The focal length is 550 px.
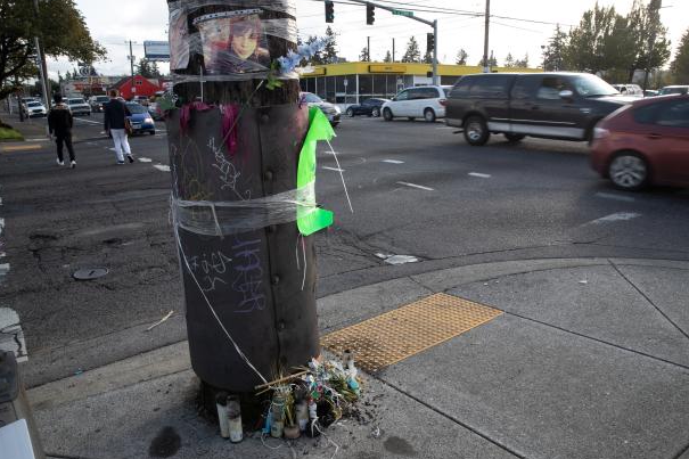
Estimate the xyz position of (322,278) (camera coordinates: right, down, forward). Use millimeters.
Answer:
(-214, 485, 5440)

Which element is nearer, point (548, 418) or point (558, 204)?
point (548, 418)

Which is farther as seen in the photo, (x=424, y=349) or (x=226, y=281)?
(x=424, y=349)

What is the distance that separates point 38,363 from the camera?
3936mm

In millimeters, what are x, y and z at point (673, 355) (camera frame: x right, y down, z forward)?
(2110, 810, 3513)

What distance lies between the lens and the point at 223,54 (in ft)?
7.97

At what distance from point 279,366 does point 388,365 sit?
3.10 feet

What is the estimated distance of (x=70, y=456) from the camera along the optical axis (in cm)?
275

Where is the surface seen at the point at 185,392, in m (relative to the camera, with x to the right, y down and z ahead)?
(-0.94, 0.96, 3.26)

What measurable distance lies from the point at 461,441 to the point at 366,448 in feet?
1.59

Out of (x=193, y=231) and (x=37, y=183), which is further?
(x=37, y=183)

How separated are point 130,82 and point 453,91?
66414mm

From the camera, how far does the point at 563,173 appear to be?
10.6 meters

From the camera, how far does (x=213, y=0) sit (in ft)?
7.83

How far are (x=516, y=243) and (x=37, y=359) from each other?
4.91 m

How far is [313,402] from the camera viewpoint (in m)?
2.80

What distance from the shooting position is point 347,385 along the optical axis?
304 cm

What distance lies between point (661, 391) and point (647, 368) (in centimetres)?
27

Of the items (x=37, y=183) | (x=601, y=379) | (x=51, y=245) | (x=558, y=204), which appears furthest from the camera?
(x=37, y=183)

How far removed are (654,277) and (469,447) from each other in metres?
3.15

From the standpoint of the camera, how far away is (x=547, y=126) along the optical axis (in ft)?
44.1

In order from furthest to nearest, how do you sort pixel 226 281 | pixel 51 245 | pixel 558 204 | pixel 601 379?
pixel 558 204, pixel 51 245, pixel 601 379, pixel 226 281

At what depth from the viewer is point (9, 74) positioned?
36.7m
